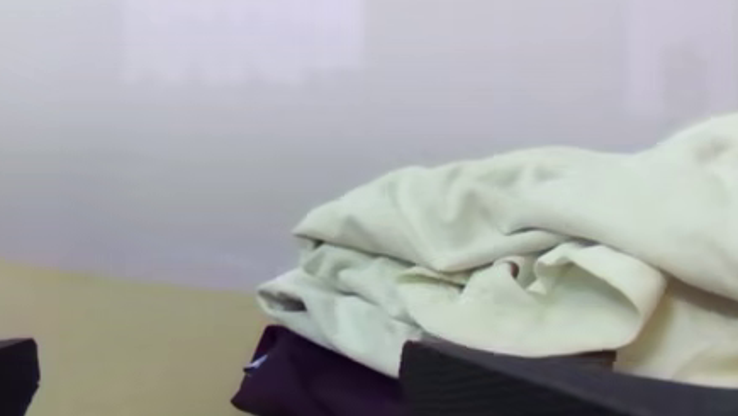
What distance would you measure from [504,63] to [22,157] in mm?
633

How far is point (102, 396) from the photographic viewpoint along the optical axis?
353 millimetres

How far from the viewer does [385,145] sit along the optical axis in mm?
663

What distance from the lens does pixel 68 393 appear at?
34.7cm

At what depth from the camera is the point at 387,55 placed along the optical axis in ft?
2.117

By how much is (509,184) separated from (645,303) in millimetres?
120

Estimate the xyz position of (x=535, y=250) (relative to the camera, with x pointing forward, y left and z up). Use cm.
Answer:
(25.3, -7.5, -1.8)

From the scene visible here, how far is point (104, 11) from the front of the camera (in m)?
0.649

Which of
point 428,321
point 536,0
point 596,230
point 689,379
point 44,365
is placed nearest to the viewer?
point 689,379

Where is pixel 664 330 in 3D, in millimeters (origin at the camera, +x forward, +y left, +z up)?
(185, -107, -41)

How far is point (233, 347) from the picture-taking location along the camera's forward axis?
454mm

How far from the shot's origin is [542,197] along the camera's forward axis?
25.8 centimetres

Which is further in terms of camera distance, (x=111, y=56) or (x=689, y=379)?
(x=111, y=56)

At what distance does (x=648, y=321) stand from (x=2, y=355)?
0.197 metres

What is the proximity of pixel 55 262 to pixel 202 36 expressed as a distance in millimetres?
373

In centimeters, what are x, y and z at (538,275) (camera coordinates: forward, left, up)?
(24.0, -7.3, -2.8)

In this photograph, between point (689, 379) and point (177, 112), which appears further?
point (177, 112)

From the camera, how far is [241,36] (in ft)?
2.129

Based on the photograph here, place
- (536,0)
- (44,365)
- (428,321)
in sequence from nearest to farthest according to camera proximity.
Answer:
(428,321) → (44,365) → (536,0)

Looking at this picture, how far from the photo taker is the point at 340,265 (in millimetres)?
330

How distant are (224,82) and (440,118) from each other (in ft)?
0.831

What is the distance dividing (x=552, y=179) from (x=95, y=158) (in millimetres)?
598

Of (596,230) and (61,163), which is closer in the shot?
(596,230)
